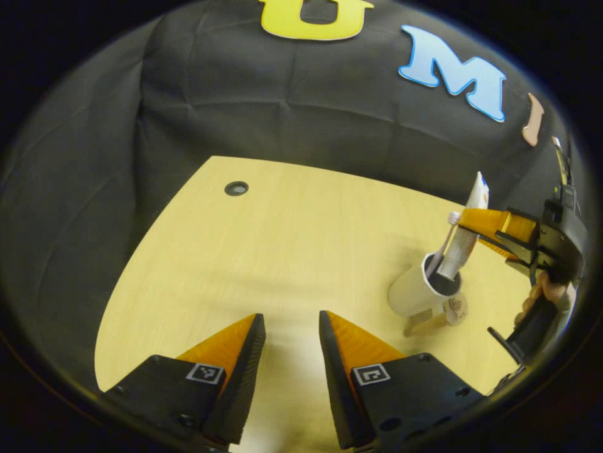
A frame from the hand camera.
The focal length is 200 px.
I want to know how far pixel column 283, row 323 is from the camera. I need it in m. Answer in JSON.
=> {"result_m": 0.266}
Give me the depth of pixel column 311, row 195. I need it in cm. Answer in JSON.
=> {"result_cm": 49.0}
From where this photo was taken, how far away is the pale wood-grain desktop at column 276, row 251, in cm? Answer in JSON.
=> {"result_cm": 36.1}
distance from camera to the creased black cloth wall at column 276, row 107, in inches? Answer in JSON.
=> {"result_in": 18.8}
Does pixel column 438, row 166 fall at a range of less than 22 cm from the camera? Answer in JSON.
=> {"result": false}
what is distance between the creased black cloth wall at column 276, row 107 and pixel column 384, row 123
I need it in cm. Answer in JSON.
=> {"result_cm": 31.7}
